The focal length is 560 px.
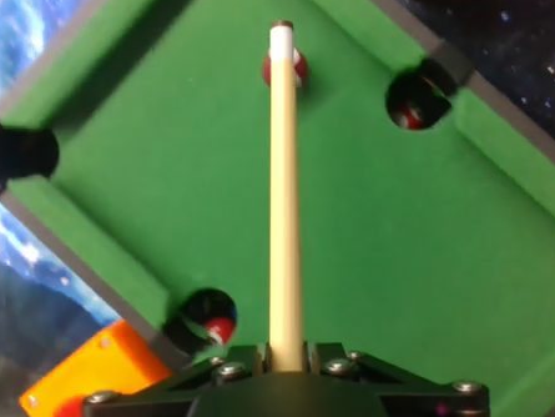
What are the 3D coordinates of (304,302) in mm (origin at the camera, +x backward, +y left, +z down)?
(-318, -16, 53)

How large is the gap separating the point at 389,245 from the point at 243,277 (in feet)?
0.28

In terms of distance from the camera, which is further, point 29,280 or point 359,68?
point 29,280

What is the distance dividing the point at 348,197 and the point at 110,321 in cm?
19.3

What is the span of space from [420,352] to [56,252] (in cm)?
21.1

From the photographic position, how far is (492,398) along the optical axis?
1.002 ft

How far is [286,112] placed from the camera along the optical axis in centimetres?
20.3

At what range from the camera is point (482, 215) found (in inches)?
11.84

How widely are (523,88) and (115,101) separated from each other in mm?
243

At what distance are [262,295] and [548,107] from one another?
0.675ft

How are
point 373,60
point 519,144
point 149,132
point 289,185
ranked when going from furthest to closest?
point 149,132 > point 373,60 > point 519,144 > point 289,185

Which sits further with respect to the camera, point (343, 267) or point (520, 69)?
point (520, 69)

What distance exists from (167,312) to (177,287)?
0.063 ft

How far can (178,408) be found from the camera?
0.12 m

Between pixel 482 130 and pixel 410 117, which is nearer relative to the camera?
pixel 482 130

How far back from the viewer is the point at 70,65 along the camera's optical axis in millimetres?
310

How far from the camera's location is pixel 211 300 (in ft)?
1.15

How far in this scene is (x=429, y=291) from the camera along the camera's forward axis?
12.09 inches

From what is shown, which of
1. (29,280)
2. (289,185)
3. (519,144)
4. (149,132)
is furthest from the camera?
(29,280)

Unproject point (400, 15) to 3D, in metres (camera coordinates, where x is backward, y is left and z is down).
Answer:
(-0.284, -0.063, -0.098)

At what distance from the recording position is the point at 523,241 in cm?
29.9

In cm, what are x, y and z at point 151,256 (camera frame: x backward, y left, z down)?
(-32.9, 7.3, 2.8)

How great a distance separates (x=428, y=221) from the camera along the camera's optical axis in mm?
305
